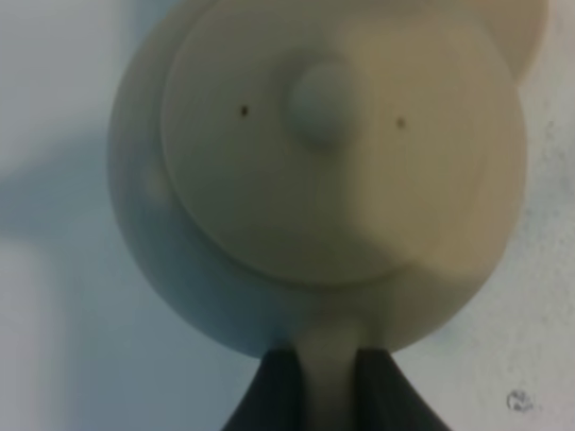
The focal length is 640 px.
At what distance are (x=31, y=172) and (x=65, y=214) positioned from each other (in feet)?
0.057

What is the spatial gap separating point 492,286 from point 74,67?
0.144m

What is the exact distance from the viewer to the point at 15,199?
0.662ft

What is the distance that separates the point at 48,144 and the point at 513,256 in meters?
0.145

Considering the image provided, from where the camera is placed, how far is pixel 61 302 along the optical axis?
197 mm

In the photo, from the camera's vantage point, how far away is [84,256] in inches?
7.81

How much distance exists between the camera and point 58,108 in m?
0.204

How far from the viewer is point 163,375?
0.633ft

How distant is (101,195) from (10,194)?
2.8 cm

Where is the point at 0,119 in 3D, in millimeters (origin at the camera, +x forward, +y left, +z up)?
(205, 89, 30)

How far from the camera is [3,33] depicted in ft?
0.684

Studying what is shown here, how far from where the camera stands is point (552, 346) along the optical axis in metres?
0.186

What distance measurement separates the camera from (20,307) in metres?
0.198

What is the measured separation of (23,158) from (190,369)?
0.083 metres

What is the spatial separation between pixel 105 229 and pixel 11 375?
50mm

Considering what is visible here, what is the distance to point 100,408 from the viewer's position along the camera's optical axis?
19.3 centimetres

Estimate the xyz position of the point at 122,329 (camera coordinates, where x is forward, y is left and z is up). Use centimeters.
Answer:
(19.5, 4.9, -3.4)

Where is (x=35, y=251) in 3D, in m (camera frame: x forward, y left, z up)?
(0.200, 0.076, -0.011)
